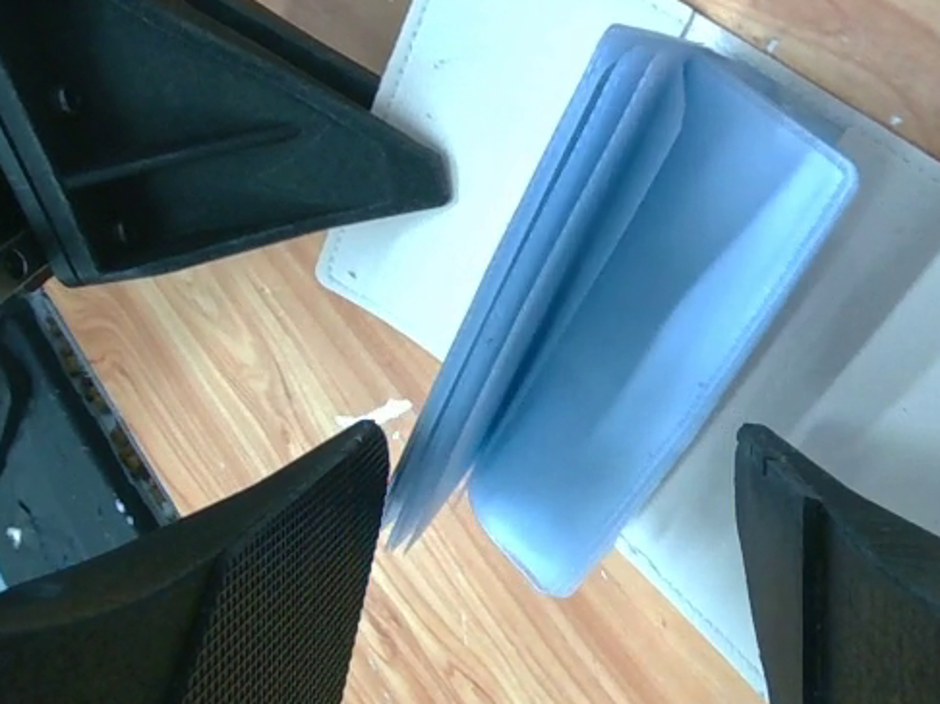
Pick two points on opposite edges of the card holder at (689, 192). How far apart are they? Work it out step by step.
Actual size ≈ 4.4 cm
Opposite edges: (490, 263), (728, 384)
Size in the image = √((728 − 490)² + (384 − 263)²) = 267 px
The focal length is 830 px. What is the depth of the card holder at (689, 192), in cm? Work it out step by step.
Distance = focal length × actual size / size in the image = 830 × 4.4 / 267 = 13.7 cm
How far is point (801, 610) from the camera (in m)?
0.100
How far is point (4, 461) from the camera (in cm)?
39.4
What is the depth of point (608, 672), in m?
0.200
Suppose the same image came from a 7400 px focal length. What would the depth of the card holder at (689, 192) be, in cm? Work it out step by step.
Distance = focal length × actual size / size in the image = 7400 × 4.4 / 267 = 121.9 cm
